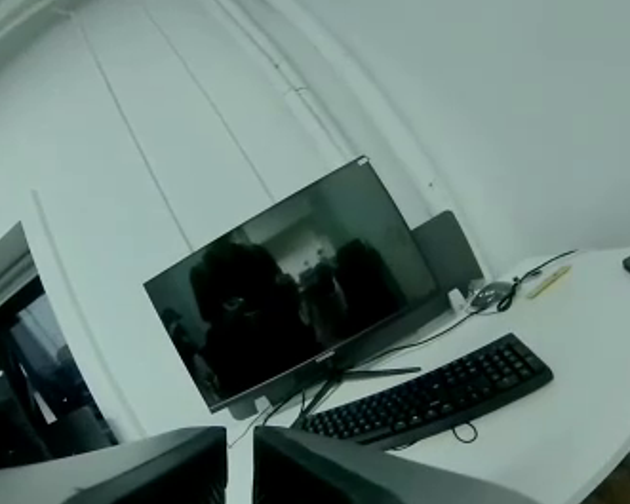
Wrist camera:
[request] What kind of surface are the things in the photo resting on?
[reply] A white desk or tabletop
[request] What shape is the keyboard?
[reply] The keyboard is long and roughly rectangular, with rounded corners.
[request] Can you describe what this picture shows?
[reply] A tilted view of a white desk against pale walls shows a dark-screened monitor, a black keyboard and some cables, with the dark tips of a gripper at the bottom edge.
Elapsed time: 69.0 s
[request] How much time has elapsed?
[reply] 69.0 seconds
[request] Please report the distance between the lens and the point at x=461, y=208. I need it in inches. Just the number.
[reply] 36.4
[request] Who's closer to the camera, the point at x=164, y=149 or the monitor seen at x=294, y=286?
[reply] monitor seen at x=294, y=286
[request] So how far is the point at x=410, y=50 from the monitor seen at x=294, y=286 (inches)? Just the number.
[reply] 35.6
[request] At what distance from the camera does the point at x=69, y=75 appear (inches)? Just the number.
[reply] 35.8
